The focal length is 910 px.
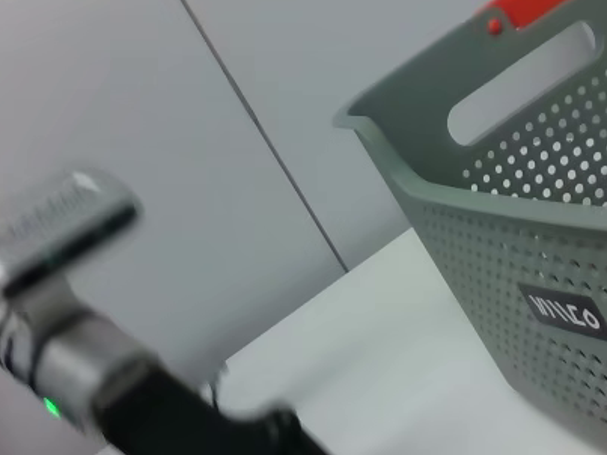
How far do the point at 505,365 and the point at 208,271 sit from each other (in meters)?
0.446

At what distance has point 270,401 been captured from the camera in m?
0.702

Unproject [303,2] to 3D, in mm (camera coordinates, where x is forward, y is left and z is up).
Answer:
(875, 0, 215)

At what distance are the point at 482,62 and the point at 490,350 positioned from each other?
0.169 meters

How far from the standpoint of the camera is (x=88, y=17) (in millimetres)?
818

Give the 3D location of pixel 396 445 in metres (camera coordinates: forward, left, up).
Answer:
(0.551, -0.057, -0.132)

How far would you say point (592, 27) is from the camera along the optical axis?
1.814ft

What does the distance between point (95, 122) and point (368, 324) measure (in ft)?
1.035

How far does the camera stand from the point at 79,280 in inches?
33.55

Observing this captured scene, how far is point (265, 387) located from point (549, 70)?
1.488ft

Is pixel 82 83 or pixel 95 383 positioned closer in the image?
pixel 95 383

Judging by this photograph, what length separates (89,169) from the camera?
0.839 m

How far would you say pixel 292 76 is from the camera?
88.5cm

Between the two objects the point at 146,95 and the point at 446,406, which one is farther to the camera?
the point at 146,95

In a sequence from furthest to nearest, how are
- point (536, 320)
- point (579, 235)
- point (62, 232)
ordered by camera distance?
point (62, 232), point (536, 320), point (579, 235)

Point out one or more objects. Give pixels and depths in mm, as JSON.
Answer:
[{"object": "plain grey wall", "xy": [48, 29], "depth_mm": 810}]

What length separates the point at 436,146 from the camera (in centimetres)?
53.4

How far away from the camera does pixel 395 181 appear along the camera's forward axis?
435mm
